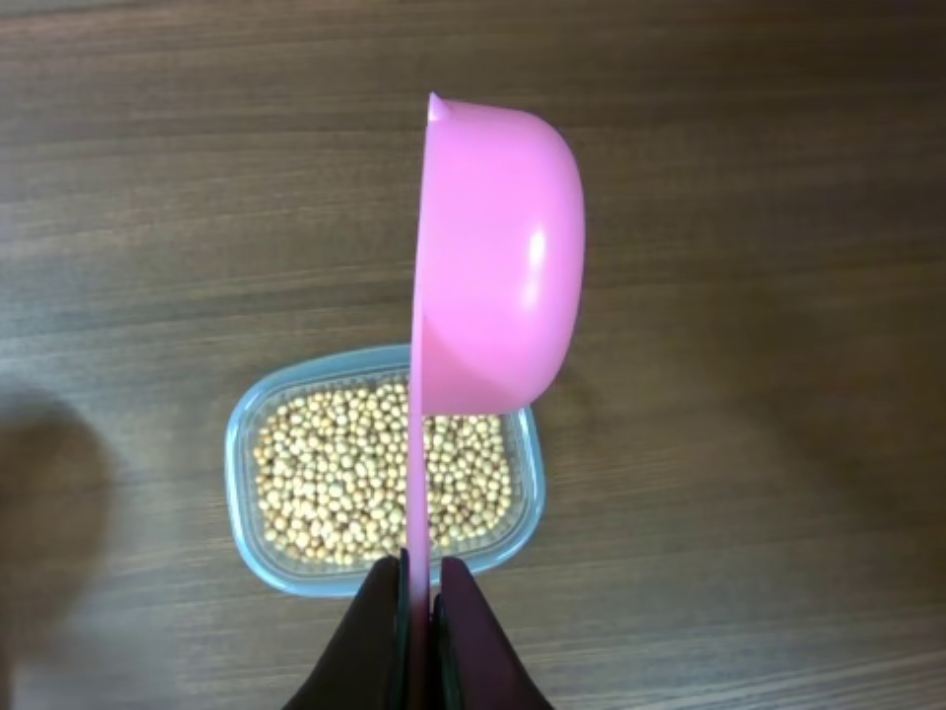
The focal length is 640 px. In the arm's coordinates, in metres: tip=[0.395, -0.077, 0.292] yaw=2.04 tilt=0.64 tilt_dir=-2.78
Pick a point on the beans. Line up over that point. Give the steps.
Beans: at (371, 464)
Going straight down, the gripper lands at: (384, 517)
Offset right in the picture ≈ -0.007 m
Offset up in the picture ≈ 0.027 m
Picture right, in the arm's axes = (cos(yaw), sin(yaw)) = (cos(2.04), sin(2.04)) = (-0.452, 0.892)
Picture up, in the arm's axes = (-sin(yaw), cos(yaw)) = (-0.892, -0.452)
Move = offset right × picture right + offset up × picture up = -0.007 × (-0.452, 0.892) + 0.027 × (-0.892, -0.452) = (-0.021, -0.018) m
Goal = tip + move = (0.395, -0.077) + (-0.021, -0.018) = (0.374, -0.095) m
Distance to move = √((-0.021)² + (-0.018)²) = 0.028 m
Lined up to begin with (within 0.02 m)? 0.028 ≥ 0.02, so no
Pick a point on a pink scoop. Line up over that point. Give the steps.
Pink scoop: at (497, 255)
Going straight down, the gripper lands at: (384, 517)
Offset right in the picture ≈ 0.013 m
Offset up in the picture ≈ 0.055 m
Picture right, in the arm's axes = (cos(yaw), sin(yaw)) = (cos(2.04), sin(2.04)) = (-0.452, 0.892)
Picture up, in the arm's axes = (-sin(yaw), cos(yaw)) = (-0.892, -0.452)
Move = offset right × picture right + offset up × picture up = 0.013 × (-0.452, 0.892) + 0.055 × (-0.892, -0.452) = (-0.055, -0.013) m
Goal = tip + move = (0.395, -0.077) + (-0.055, -0.013) = (0.340, -0.090) m
Distance to move = √((-0.055)² + (-0.013)²) = 0.057 m
Lined up to begin with (within 0.02 m)? 0.057 ≥ 0.02, so no
